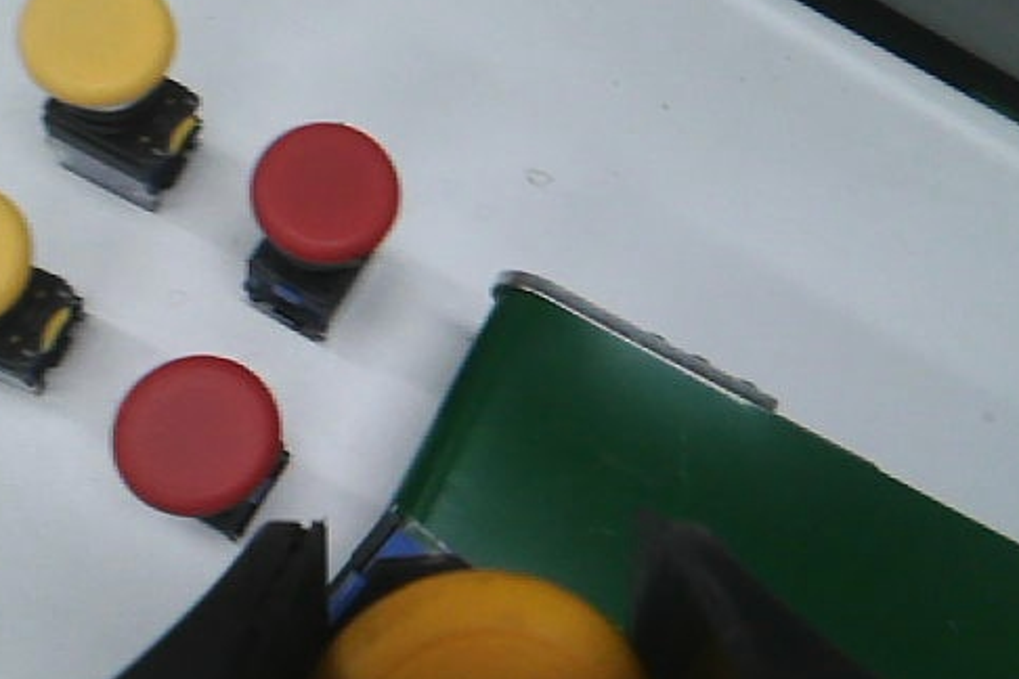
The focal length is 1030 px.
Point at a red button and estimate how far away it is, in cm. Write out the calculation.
Location: (326, 183)
Edge pixels: (274, 142), (376, 244)
Span in pixels = sqrt((376 - 274)**2 + (244 - 142)**2) = 144 px
Real span ~ 3.7 cm
Distance from the camera = focal length * real span / span in pixels = 1030 * 3.7 / 144 = 26.5 cm
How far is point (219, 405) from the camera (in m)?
0.242
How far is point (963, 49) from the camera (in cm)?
39.7
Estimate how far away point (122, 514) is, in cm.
30.3
